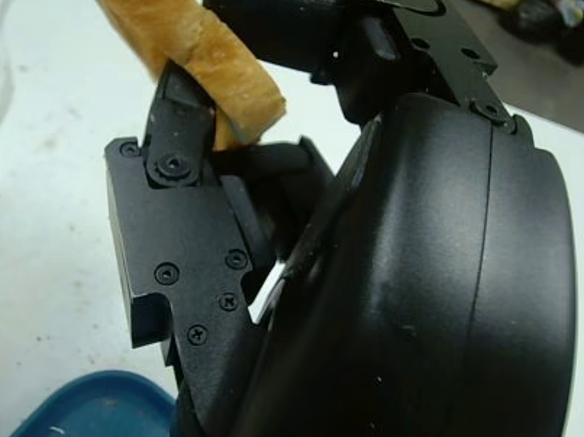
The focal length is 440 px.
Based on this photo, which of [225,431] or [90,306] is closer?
[225,431]

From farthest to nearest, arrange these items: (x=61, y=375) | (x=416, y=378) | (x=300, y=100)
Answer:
1. (x=300, y=100)
2. (x=61, y=375)
3. (x=416, y=378)

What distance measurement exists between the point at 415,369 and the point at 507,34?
3.056 m

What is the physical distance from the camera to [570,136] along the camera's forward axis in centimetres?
52.9

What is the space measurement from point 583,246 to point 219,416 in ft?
1.484

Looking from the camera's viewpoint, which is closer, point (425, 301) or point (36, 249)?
point (425, 301)

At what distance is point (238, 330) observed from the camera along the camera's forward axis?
2.73 inches

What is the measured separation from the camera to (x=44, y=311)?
220 millimetres

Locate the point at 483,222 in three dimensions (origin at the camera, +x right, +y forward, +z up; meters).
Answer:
(0.028, 0.066, 0.000)

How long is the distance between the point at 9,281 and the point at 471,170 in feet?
0.768

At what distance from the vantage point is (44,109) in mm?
285

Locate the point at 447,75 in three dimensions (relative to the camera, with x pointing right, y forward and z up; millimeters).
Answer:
(32, 91, 30)

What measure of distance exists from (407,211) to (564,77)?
9.897 feet

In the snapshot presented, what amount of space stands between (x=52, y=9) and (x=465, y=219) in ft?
1.290

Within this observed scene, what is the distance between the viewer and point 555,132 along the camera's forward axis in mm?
522

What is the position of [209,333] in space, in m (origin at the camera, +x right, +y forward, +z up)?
(-0.013, 0.068, -0.018)

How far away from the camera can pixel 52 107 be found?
0.945 feet

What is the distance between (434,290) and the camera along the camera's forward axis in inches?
2.30

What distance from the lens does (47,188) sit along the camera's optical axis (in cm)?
25.6

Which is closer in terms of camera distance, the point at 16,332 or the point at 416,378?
the point at 416,378

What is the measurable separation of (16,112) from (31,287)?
127 millimetres

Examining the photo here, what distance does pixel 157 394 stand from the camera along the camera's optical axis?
0.678ft

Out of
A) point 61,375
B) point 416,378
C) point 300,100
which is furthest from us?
point 300,100
